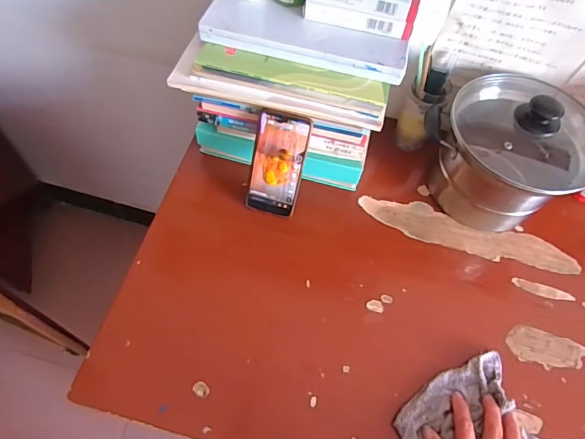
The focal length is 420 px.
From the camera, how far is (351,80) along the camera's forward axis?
552mm

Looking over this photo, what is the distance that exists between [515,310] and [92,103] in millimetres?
1076

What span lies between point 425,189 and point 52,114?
1021 millimetres

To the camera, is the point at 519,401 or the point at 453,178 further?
the point at 453,178

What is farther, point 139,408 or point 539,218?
point 539,218

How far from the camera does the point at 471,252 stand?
0.67m

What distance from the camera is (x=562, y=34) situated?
0.58 m

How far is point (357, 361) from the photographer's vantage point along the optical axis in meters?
0.57

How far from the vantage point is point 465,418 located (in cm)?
52.7

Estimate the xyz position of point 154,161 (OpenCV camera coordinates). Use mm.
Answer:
(-444, -187, 1322)

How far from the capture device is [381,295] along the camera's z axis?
62.3cm

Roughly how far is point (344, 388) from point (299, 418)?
0.07 meters

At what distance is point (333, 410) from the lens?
543 millimetres

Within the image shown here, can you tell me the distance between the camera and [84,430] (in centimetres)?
120.4

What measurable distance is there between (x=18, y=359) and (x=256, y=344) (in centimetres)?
106.9

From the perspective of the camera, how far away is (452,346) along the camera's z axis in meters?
0.59

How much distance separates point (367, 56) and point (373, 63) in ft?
0.05

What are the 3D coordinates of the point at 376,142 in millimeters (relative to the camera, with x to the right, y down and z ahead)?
(163, -151, 815)

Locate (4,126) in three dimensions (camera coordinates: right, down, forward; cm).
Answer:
(-82.4, -26.5, 115.3)

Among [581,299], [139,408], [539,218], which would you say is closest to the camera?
[139,408]

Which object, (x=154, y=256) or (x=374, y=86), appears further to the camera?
(x=154, y=256)

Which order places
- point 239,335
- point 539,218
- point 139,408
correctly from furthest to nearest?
point 539,218 > point 239,335 > point 139,408

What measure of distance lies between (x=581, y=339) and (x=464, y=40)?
462 millimetres
